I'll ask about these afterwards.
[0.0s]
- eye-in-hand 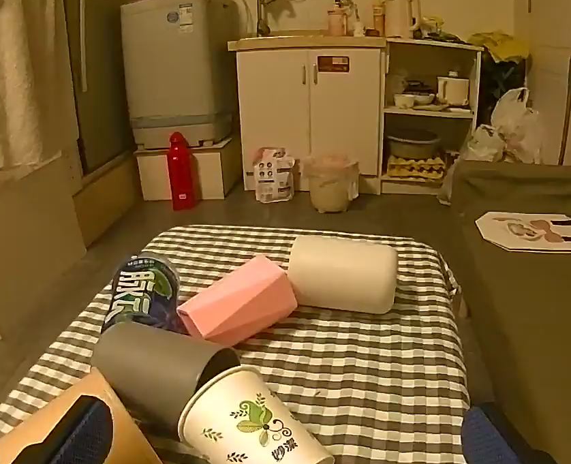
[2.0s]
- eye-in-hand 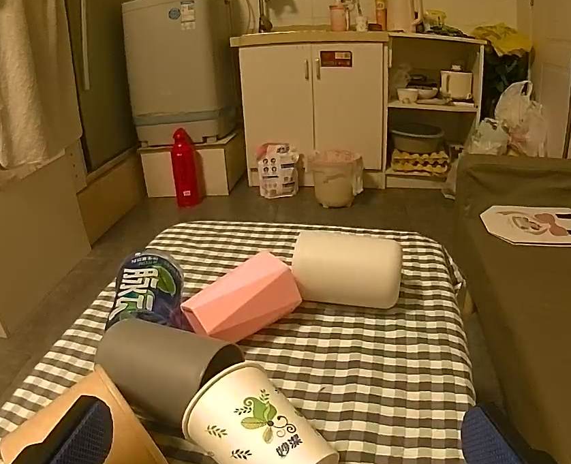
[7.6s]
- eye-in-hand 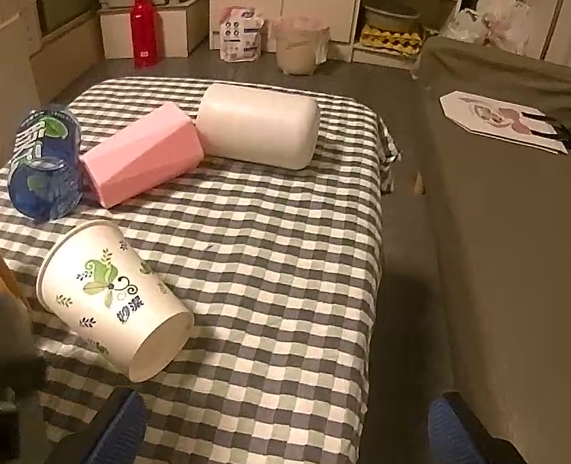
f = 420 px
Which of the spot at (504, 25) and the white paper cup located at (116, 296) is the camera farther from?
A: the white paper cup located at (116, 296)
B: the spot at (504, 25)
B
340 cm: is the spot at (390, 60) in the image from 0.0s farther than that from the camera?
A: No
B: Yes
A
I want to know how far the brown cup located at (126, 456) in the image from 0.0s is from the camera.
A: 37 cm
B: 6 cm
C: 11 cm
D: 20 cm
D
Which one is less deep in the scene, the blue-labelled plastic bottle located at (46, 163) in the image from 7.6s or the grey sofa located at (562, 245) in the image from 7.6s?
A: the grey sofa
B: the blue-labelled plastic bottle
B
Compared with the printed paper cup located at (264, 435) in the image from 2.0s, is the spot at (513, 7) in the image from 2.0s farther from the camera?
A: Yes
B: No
A
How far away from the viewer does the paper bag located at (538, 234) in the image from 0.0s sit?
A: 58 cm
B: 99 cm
B
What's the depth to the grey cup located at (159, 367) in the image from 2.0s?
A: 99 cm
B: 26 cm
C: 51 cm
B
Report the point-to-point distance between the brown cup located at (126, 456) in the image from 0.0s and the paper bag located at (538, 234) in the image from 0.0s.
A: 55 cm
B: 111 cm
B
